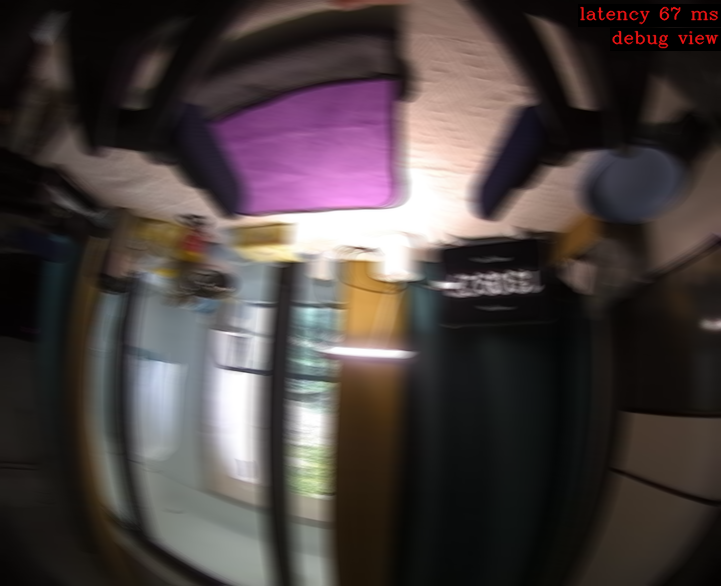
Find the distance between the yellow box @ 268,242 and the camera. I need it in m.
0.519
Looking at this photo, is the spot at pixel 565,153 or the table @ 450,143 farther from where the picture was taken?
table @ 450,143
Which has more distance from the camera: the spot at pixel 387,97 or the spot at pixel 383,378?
spot at pixel 383,378
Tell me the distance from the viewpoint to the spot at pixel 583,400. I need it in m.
0.449
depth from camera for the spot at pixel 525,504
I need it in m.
0.414
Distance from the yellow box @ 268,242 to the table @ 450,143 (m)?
0.380
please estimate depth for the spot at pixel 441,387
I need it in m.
0.537
